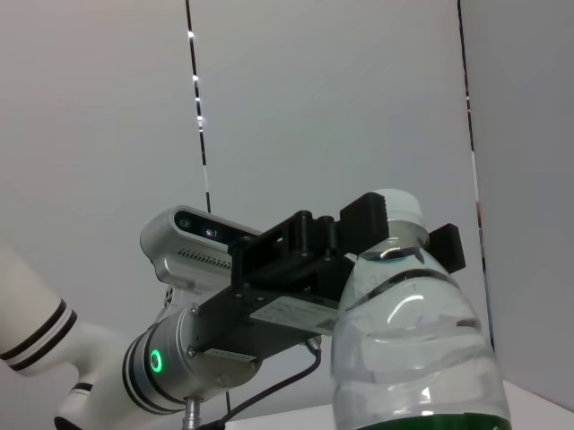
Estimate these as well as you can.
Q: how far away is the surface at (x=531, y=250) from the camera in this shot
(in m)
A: approximately 0.719m
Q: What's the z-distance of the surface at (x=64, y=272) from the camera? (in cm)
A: approximately 71.7cm
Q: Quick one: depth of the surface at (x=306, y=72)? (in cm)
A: approximately 77.3cm
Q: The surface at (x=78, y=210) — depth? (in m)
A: approximately 0.719m
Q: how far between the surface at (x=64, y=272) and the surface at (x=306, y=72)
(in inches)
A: approximately 16.8in
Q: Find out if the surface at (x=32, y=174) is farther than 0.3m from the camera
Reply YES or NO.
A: YES
